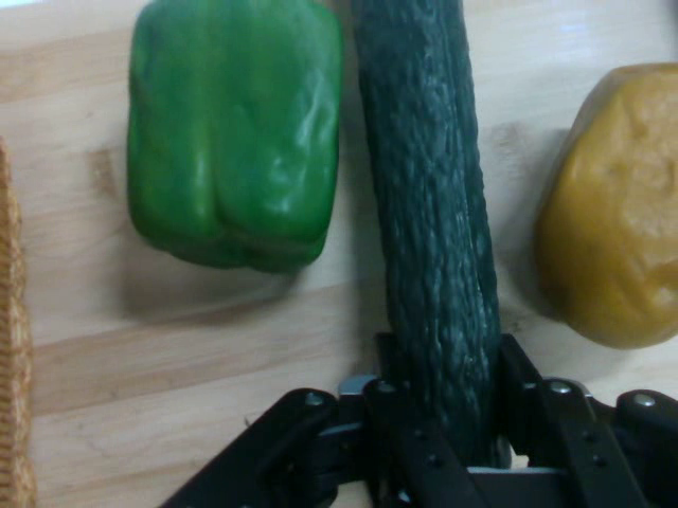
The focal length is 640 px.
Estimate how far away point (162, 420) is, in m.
0.211
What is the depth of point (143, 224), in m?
0.178
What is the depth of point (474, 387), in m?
0.158
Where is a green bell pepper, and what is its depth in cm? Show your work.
Position in the image: (233, 128)
Endpoints: (127, 132), (338, 138)
Size in pixels = √((338 − 127)² + (138 − 132)²) = 211 px
Physical size ≈ 5.9 cm
Distance from the camera = focal length × physical size ÷ size in pixels = 640 × 5.9 ÷ 211 = 17.9 cm
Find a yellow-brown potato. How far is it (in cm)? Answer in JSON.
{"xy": [620, 211], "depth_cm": 17.6}
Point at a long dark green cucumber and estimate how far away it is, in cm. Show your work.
Position in the image: (428, 211)
Endpoints: (382, 234), (488, 221)
Size in pixels = √((488 − 382)² + (234 − 221)²) = 107 px
Physical size ≈ 2.9 cm
Distance from the camera = focal length × physical size ÷ size in pixels = 640 × 2.9 ÷ 107 = 17.3 cm
